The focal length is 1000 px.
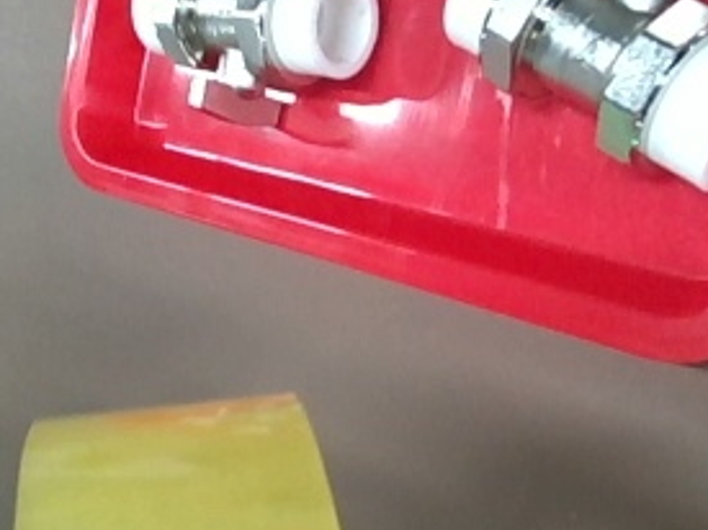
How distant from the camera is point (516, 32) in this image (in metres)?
0.312

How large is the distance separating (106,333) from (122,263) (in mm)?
37

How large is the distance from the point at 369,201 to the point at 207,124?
0.099 m

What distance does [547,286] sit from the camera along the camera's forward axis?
0.331 m

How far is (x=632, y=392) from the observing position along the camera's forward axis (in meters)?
0.340

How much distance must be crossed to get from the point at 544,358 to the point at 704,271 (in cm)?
6.4

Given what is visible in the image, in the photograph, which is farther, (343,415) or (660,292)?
(343,415)

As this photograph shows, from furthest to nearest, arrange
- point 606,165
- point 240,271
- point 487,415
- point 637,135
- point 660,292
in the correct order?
1. point 240,271
2. point 487,415
3. point 606,165
4. point 660,292
5. point 637,135

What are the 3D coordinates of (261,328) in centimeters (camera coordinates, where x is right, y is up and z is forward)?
(-4.1, -2.8, 43.5)

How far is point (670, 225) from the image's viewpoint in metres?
0.329

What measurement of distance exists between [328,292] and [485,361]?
0.077 meters

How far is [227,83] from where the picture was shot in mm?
406

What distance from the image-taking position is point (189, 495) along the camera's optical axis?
0.152 meters

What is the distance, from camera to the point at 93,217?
0.500 metres

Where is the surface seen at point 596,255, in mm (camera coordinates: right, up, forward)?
(81, 3, 344)

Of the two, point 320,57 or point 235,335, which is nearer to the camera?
point 320,57

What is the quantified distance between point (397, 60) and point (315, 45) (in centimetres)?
3.8

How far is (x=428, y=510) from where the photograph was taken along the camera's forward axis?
0.385 meters

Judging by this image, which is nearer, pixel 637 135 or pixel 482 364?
pixel 637 135

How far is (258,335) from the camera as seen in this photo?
43.6cm

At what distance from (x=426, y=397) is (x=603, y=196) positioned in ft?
0.337

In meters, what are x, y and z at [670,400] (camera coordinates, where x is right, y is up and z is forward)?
(0.103, -0.044, 0.333)

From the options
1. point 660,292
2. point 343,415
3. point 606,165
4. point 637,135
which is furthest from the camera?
point 343,415
